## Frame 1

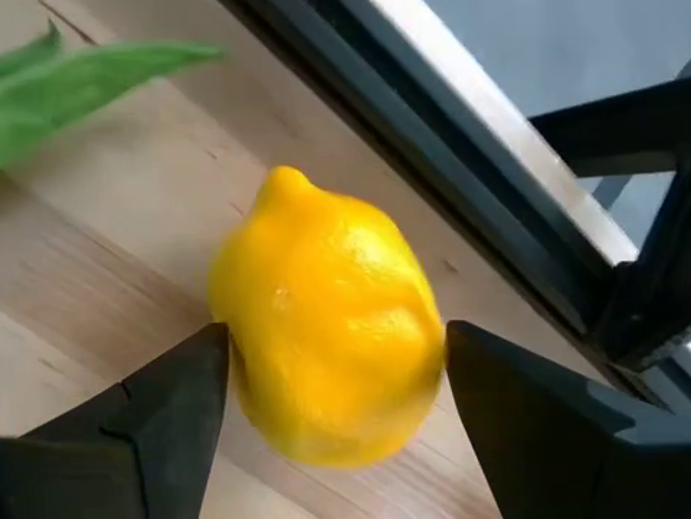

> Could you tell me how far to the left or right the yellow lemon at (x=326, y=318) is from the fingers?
0.5 centimetres to the left
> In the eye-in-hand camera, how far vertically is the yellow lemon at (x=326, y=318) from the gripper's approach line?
1.3 centimetres up
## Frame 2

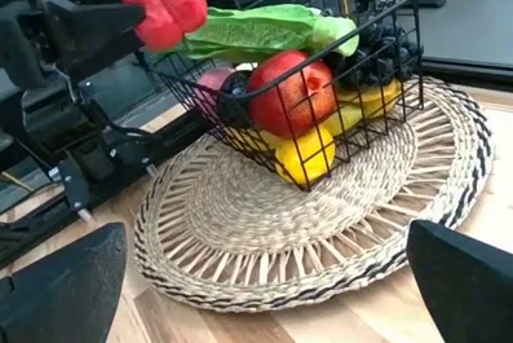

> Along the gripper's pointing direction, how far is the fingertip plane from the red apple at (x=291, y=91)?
25.8 centimetres
